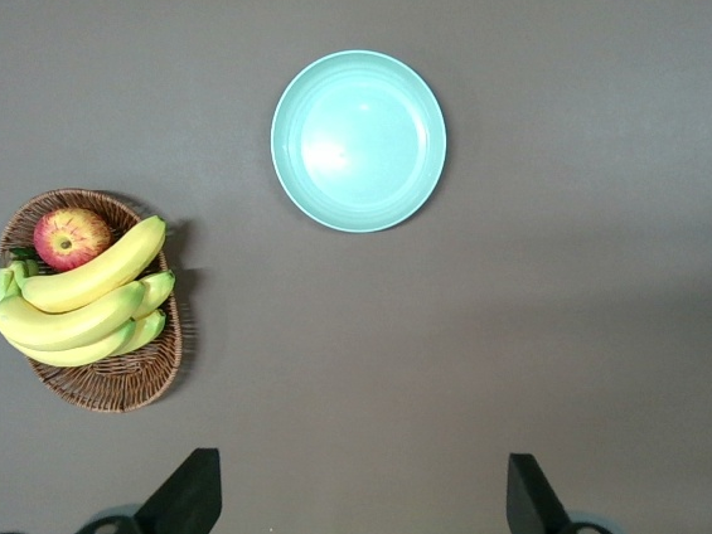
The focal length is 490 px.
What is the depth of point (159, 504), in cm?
11.7
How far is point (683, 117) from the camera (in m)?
0.563
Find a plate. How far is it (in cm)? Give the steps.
Position in the image: (357, 140)
Endpoints: (359, 51), (359, 232)
Apparent size = 232 - 51 = 181 px
Physical size ~ 20.0 cm
Distance = focal length * physical size / apparent size = 490 * 20.0 / 181 = 54.1 cm
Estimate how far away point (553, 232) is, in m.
0.595
